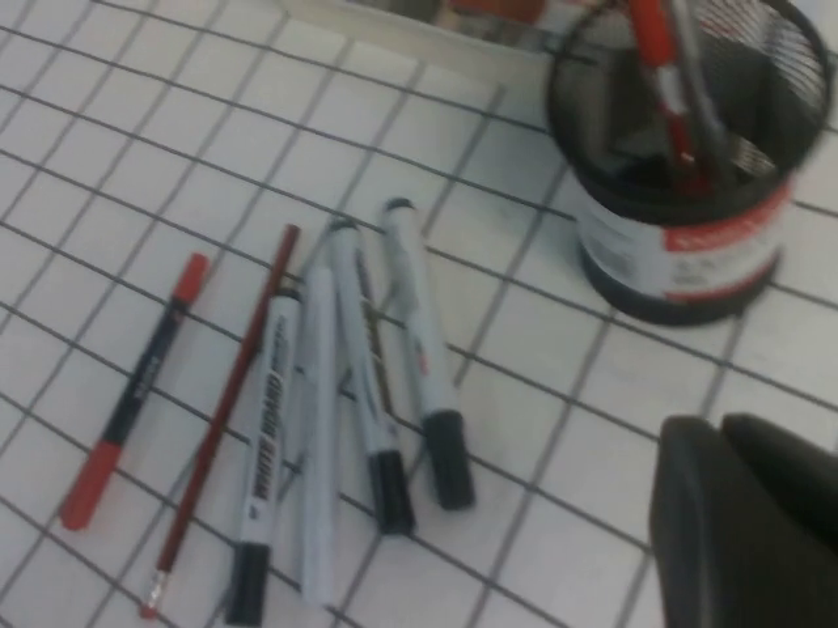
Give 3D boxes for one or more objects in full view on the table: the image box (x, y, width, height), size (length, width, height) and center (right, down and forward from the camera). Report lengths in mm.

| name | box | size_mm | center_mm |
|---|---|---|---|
| white pen | [382, 199, 93, 311] | [143, 18, 23] | [4, 15, 350] |
| white pen | [301, 266, 37, 340] | [147, 16, 19] | [-42, 49, 347] |

